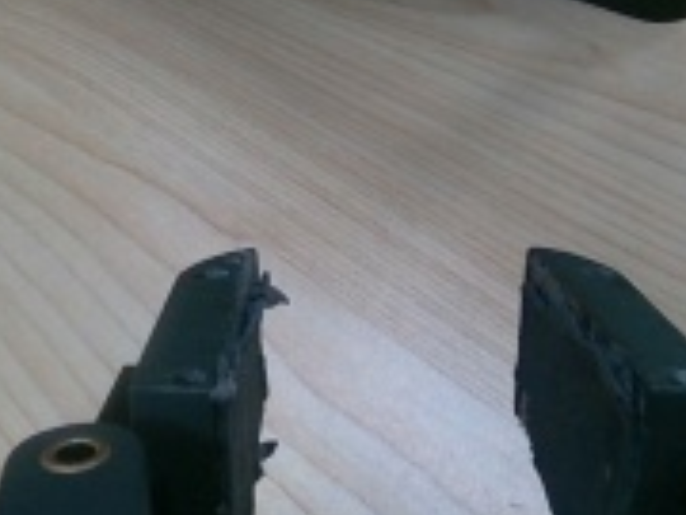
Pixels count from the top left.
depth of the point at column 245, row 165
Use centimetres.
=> roughly 20.9 cm
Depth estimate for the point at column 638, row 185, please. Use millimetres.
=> roughly 188 mm
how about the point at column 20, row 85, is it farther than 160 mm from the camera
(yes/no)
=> yes
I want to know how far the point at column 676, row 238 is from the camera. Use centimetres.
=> roughly 17.9 cm
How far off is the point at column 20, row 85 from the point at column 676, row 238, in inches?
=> roughly 7.2 in
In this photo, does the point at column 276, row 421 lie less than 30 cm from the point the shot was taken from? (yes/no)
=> yes
